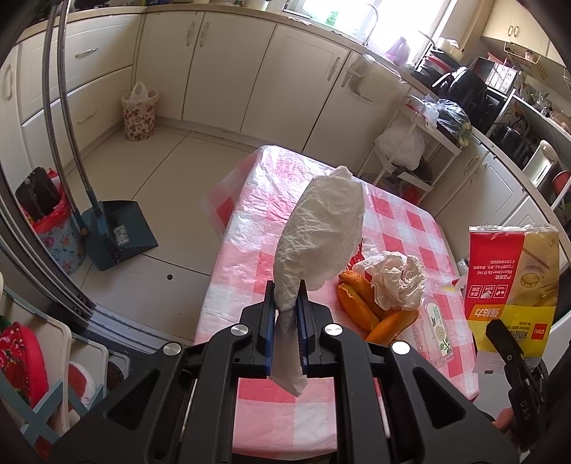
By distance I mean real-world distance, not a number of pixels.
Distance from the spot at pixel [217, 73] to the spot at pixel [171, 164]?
About 53.4cm.
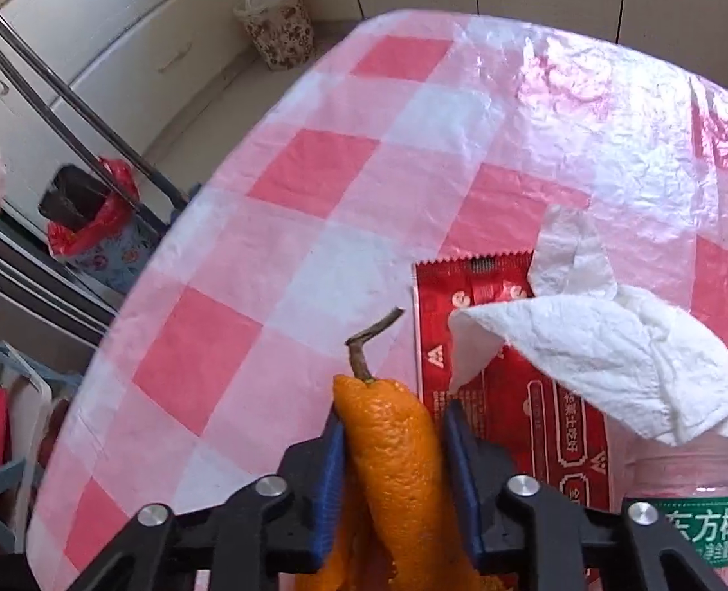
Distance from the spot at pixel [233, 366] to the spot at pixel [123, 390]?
About 6.7cm.
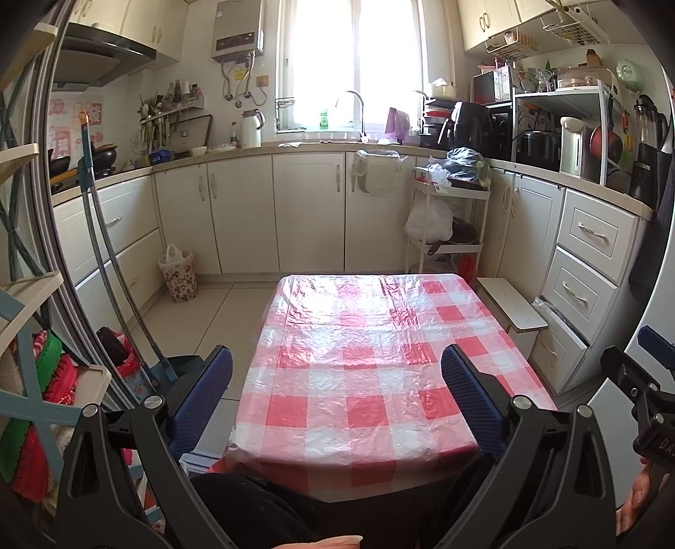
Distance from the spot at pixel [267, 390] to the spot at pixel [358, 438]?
About 15.7cm.
